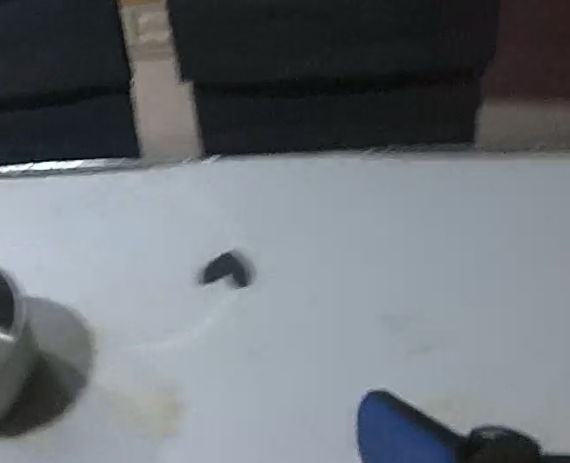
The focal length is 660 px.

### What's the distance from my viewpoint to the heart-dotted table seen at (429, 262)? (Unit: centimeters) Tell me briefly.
Depth: 34.2cm.

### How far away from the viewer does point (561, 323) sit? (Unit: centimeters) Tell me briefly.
Somewhere near 31.0cm.

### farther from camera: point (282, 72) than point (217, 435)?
yes

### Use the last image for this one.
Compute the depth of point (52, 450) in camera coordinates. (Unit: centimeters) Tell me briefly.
I'd say 26.9cm.

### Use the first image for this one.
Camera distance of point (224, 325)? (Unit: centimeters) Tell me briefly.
The camera is 31.9cm from point (224, 325).

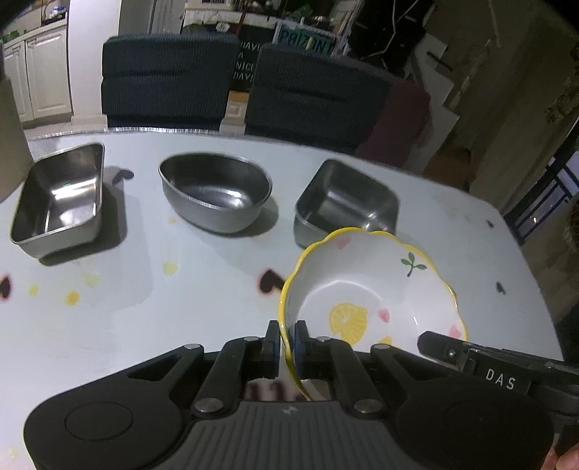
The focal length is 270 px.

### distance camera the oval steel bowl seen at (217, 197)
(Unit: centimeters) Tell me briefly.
About 29.3cm from the camera.

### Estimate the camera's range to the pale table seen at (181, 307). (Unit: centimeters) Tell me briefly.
About 21.5cm.

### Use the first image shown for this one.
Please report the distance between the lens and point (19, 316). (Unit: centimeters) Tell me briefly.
Roughly 26.7cm from the viewpoint.

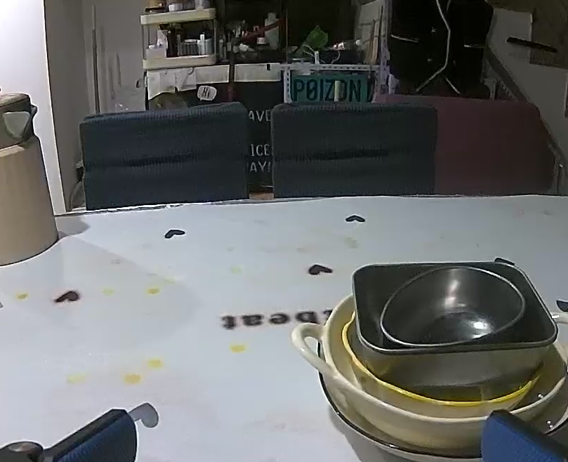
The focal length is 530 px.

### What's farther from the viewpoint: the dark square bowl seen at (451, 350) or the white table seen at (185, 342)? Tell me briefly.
That's the white table.

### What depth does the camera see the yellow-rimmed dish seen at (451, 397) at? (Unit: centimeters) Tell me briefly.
About 31.4cm from the camera.

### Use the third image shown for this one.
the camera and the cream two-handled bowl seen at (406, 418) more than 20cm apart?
yes

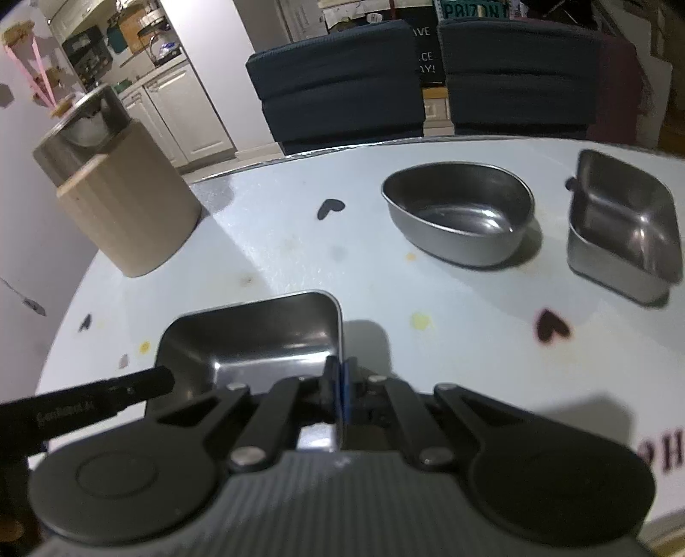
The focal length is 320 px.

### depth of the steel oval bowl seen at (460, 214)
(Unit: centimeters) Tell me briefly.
25.1cm.

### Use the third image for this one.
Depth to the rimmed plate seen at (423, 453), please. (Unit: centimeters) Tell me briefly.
The camera is 30.1cm from the rimmed plate seen at (423, 453).

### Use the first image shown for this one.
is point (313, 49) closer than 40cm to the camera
no

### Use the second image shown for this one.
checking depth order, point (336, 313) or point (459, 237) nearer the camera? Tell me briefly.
I'd say point (336, 313).

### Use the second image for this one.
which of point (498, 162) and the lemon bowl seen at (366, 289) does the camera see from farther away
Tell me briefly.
Point (498, 162) is more distant.

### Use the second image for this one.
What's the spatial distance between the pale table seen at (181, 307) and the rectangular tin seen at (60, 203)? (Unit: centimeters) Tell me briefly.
21.2cm or so.

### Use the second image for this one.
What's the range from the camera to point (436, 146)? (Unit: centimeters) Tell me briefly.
About 196.8cm from the camera.

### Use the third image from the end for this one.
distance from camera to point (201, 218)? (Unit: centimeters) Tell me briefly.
I'd estimate 24.3cm.

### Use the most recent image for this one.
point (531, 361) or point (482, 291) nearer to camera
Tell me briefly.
Point (531, 361) is closest.

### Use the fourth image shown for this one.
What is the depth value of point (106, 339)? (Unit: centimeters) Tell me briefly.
Roughly 29.2cm from the viewpoint.

